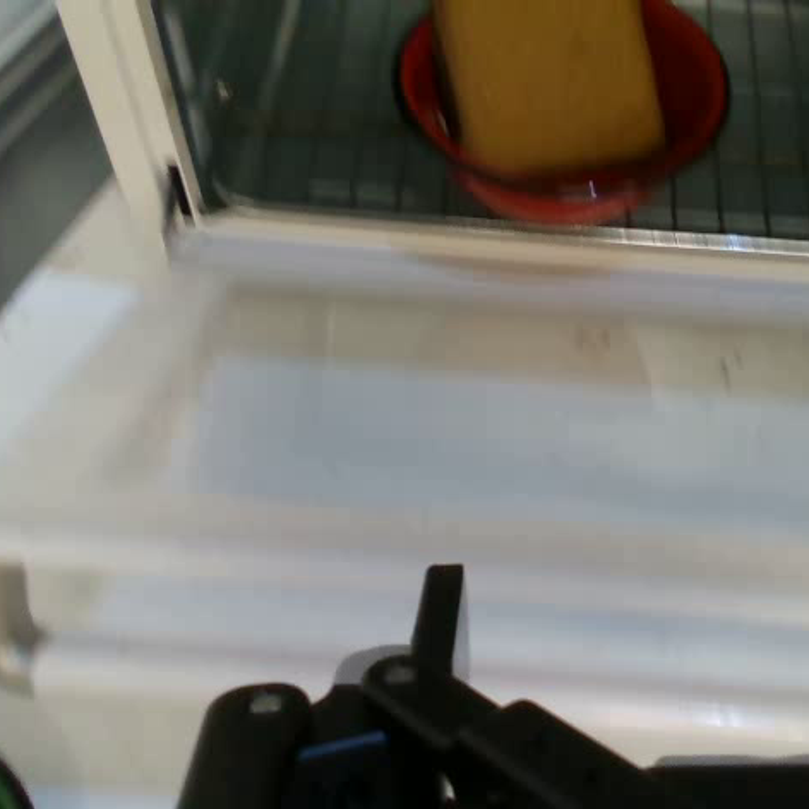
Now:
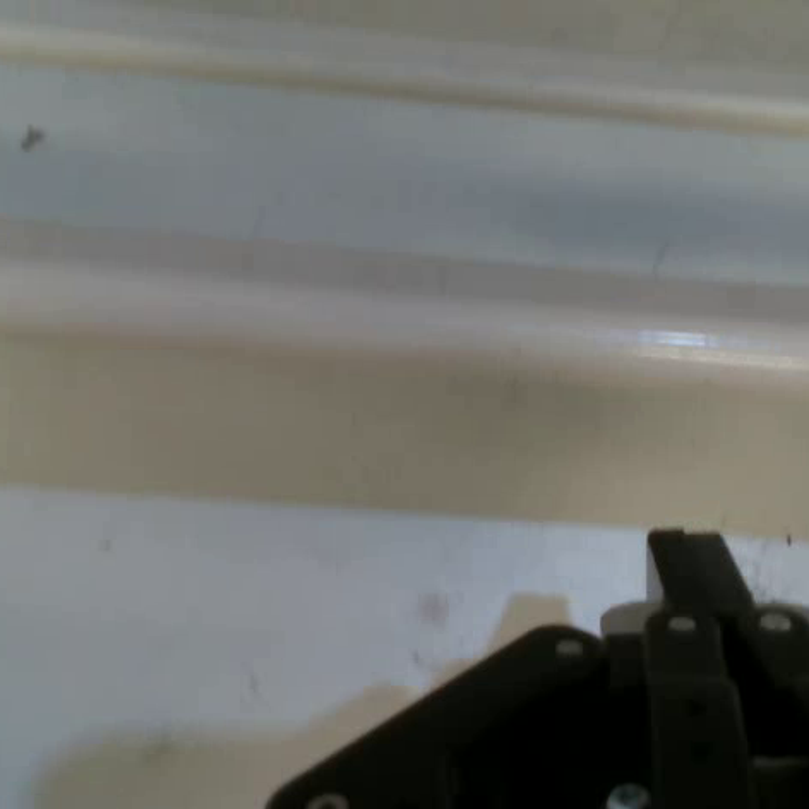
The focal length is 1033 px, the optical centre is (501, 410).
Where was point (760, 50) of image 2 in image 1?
[728, 500]
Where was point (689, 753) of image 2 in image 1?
on the gripper
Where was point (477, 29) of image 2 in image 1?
[538, 490]
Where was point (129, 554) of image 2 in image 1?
out of view
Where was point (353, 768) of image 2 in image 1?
on the gripper
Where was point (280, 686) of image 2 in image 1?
out of view
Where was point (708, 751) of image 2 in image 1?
on the gripper
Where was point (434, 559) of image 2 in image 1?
out of view
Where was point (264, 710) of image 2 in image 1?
out of view
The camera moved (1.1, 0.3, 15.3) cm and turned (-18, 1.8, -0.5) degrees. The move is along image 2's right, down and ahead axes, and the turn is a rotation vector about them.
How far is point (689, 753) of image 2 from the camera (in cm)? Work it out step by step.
Match in image 1: it moves with the camera, so can't triangulate
Estimated depth ~ 10.1 cm
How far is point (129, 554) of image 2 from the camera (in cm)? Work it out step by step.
Match in image 1: out of view, so can't triangulate
Estimated depth ~ 27.7 cm
